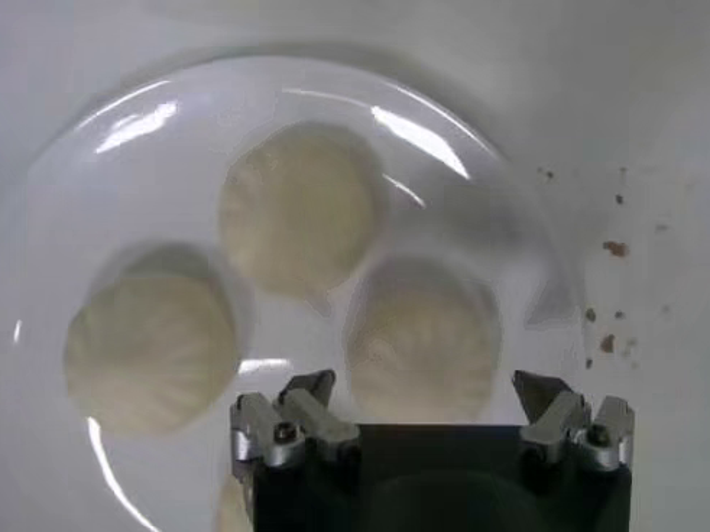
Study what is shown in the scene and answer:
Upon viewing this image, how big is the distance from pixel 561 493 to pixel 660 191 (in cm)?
20.8

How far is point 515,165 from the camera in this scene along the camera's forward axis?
26.0cm

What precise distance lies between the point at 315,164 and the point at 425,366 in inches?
4.88

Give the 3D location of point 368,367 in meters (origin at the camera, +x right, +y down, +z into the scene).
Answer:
(0.008, 0.056, 0.259)

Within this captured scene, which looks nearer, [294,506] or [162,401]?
[294,506]

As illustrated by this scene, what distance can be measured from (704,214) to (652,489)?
165mm

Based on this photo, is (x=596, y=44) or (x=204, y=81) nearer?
(x=204, y=81)

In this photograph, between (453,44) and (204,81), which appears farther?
(453,44)

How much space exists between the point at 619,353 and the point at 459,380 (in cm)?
9.6

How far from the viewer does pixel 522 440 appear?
0.145 meters

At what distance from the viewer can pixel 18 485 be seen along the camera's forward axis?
0.260m

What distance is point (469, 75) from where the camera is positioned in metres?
0.261

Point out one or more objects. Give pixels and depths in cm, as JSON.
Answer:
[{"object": "plate", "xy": [51, 188], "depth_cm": 25.2}]

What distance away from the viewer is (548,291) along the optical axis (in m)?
0.246

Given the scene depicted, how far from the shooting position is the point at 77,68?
267 millimetres

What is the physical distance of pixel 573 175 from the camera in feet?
0.853

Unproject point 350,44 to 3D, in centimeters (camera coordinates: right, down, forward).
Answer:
(-0.2, -12.3, 26.3)

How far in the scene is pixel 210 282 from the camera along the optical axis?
261 millimetres
